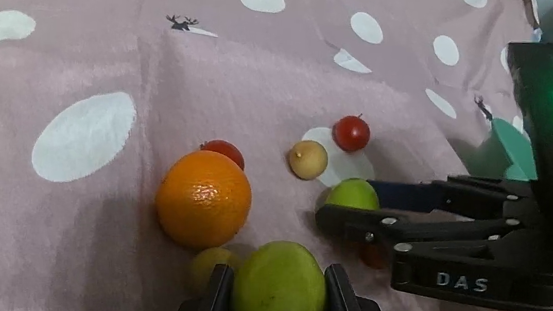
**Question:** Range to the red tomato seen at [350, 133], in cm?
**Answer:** Roughly 25.3 cm

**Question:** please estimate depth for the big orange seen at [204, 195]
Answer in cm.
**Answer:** Roughly 13.1 cm

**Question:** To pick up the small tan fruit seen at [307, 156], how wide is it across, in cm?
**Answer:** Roughly 2.7 cm

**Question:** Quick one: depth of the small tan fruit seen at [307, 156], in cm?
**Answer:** Roughly 20.9 cm

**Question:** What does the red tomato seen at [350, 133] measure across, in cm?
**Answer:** Roughly 3.0 cm

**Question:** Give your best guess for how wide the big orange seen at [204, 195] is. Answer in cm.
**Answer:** Roughly 4.1 cm

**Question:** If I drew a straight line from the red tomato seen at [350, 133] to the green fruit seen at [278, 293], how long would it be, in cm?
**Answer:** Roughly 18.5 cm

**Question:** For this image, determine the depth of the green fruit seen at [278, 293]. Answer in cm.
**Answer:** Roughly 9.6 cm

